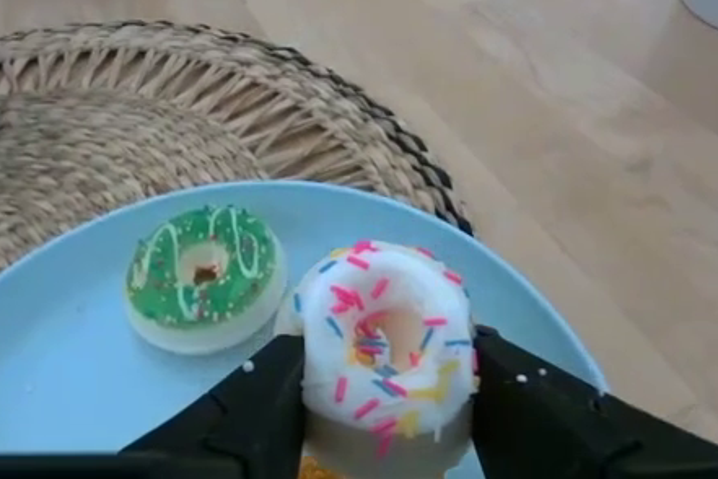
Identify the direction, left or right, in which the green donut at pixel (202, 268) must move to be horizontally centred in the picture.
right
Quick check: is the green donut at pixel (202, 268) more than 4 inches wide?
no
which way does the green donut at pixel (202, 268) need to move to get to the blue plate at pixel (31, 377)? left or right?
left
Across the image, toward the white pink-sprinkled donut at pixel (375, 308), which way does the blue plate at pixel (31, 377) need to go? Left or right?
right
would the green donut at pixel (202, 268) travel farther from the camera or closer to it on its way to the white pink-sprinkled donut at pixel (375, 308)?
closer
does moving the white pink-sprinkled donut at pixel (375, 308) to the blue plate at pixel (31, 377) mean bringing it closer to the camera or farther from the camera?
farther
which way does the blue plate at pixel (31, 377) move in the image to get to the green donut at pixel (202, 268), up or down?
up
